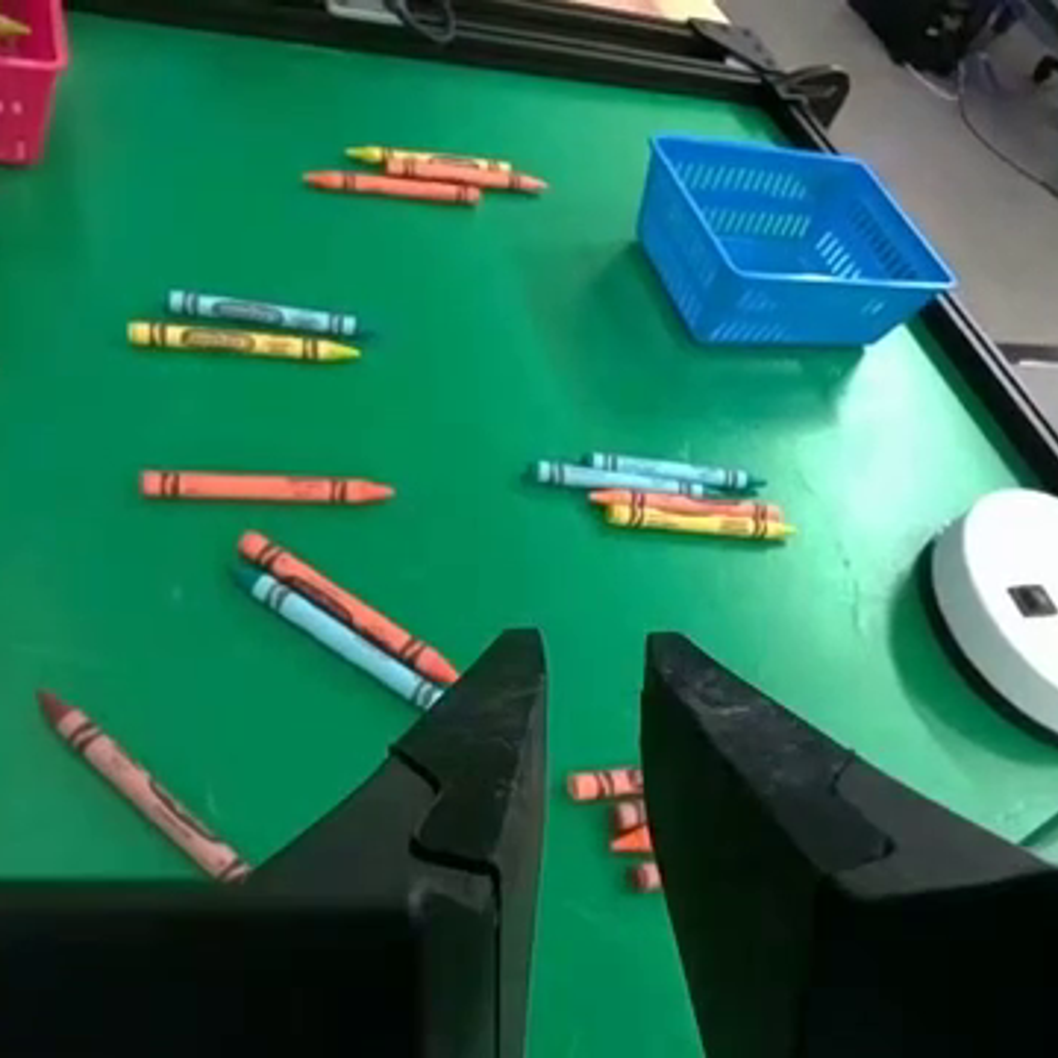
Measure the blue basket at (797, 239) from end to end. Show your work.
Real size ≈ 16.1 cm
Edges: (639, 240), (927, 240)
Apparent size = 927 − 639 = 288 px
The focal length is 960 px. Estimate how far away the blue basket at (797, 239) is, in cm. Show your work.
Depth = focal length × real size ÷ apparent size = 960 × 16.1 ÷ 288 = 53.7 cm
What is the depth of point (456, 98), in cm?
57.5
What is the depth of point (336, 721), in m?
0.313
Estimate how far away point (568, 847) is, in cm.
31.2
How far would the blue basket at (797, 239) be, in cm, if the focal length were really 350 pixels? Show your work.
Depth = focal length × real size ÷ apparent size = 350 × 16.1 ÷ 288 = 19.6 cm
